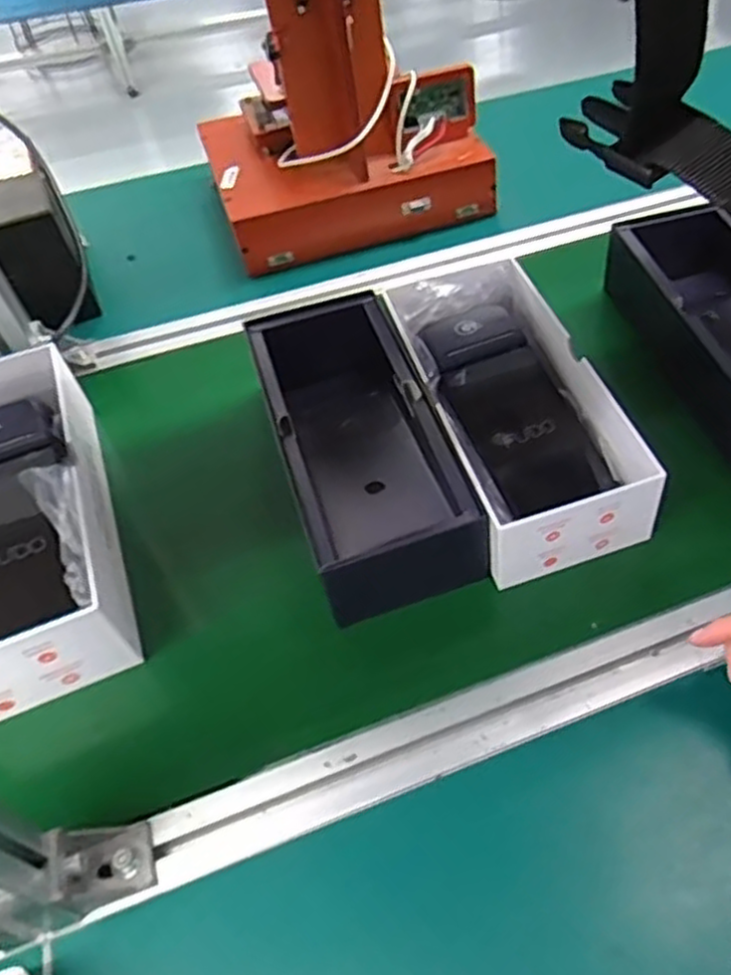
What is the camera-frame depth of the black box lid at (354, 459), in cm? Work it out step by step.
Edges: (326, 302), (419, 601)
Real size across the view: about 23.4 cm
Size in the image = sqrt((419 - 326)^2 + (601 - 302)^2) = 313 px
Focal length: about 760 px
Depth = focal length * real size / size in the image = 760 * 23.4 / 313 = 56.8 cm
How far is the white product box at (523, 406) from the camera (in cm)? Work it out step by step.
Edges: (477, 266), (592, 560)
Real size across the view: about 24.1 cm
Size in the image = sqrt((592 - 477)^2 + (560 - 266)^2) = 316 px
Depth = focal length * real size / size in the image = 760 * 24.1 / 316 = 58.0 cm
